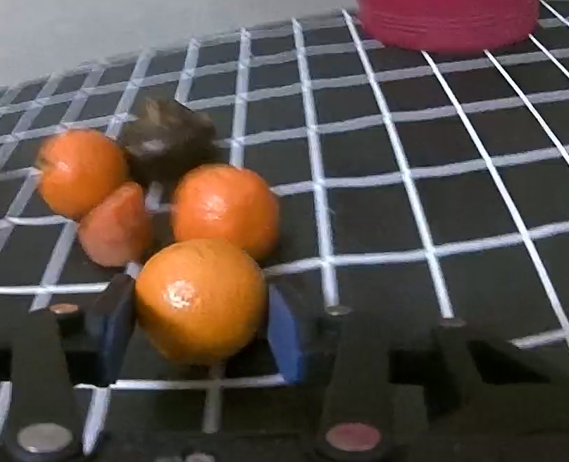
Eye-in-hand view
### Point x=46, y=77 — depth (cm)? Tell me briefly.
Roughly 38.1 cm.

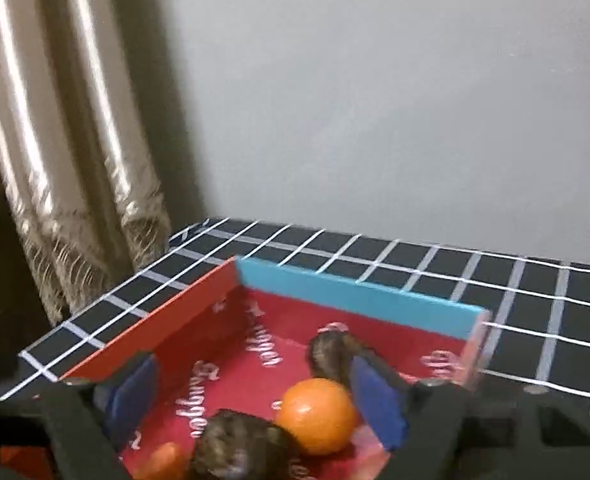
### Point x=555, y=285 — depth (cm)? Tell me briefly.
Roughly 32.5 cm.

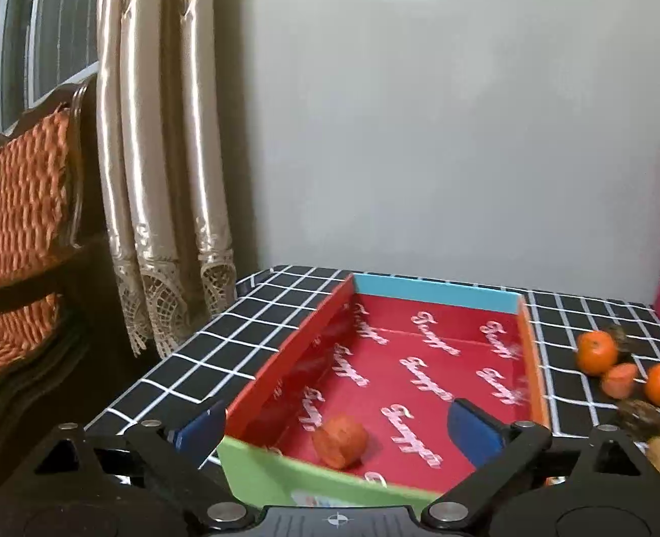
### Point x=211, y=296 — depth (cm)? Tell me briefly.
Roughly 60.2 cm.

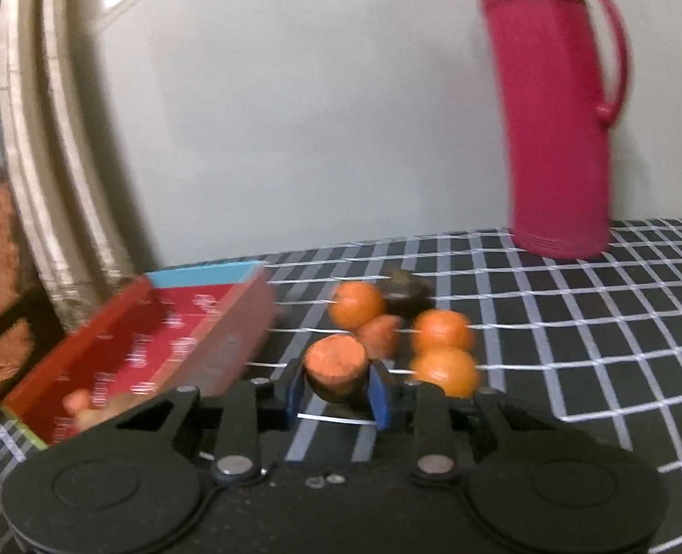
### Point x=173, y=211 — depth (cm)? Tell me briefly.
Roughly 56.0 cm.

